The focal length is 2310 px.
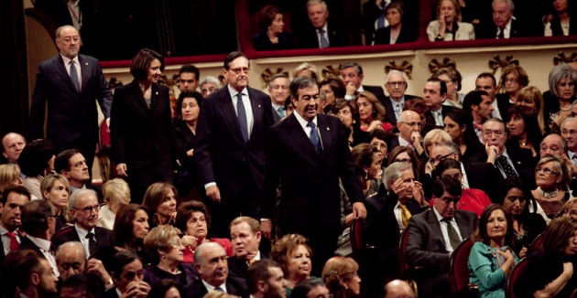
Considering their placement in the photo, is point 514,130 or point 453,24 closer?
point 514,130

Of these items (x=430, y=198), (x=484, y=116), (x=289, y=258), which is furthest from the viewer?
(x=484, y=116)

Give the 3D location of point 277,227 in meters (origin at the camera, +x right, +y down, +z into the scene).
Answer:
(-0.08, 0.51, 15.18)

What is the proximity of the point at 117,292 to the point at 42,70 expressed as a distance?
4.93 meters

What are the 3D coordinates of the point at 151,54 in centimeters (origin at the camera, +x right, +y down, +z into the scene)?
(-97, -67, 1637)

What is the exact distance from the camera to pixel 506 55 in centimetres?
2218

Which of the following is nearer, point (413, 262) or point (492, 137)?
point (413, 262)

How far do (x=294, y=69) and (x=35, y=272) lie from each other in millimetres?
9771

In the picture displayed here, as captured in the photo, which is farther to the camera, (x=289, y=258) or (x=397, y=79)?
(x=397, y=79)

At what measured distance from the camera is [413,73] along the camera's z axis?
2223cm

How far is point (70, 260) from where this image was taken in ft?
42.6

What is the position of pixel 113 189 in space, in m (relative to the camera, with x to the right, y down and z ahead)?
(-1.18, 0.27, 15.56)

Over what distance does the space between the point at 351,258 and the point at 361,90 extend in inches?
282

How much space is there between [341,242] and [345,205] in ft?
0.93

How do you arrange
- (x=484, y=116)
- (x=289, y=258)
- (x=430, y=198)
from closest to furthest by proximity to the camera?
1. (x=289, y=258)
2. (x=430, y=198)
3. (x=484, y=116)

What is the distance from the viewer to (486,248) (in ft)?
46.0

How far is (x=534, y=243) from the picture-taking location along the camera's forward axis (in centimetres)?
1442

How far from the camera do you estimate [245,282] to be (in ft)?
44.1

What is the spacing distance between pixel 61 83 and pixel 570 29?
21.5 feet

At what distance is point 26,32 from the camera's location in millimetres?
22798

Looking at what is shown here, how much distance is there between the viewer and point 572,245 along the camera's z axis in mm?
13743

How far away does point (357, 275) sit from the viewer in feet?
45.5

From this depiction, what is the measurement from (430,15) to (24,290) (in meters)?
10.4
